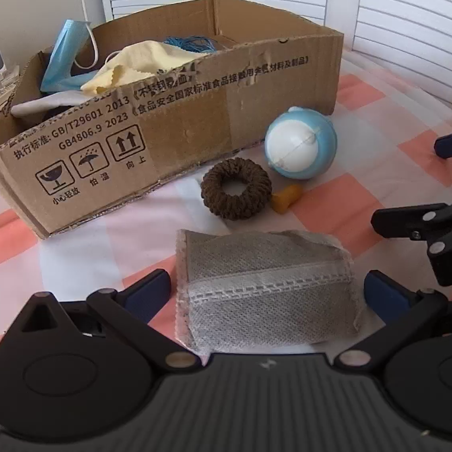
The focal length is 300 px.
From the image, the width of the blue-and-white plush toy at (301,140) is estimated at 43 millimetres.
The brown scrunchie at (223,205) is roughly 41 millimetres across.
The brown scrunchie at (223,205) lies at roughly 164 millimetres from the camera.
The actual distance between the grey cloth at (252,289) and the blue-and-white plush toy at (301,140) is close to 87 millimetres.
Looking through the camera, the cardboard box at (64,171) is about 137 millimetres away.
